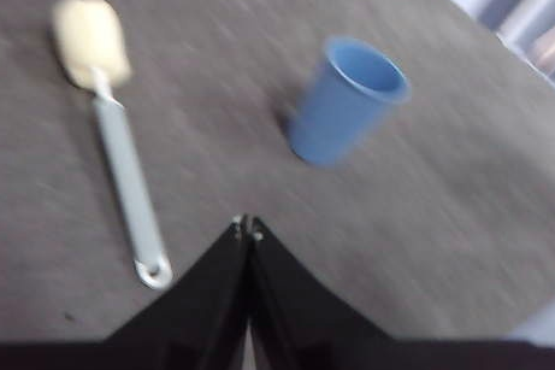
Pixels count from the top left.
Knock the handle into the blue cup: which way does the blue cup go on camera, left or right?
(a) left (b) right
(b)
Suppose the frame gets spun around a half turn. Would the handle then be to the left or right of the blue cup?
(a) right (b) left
(a)
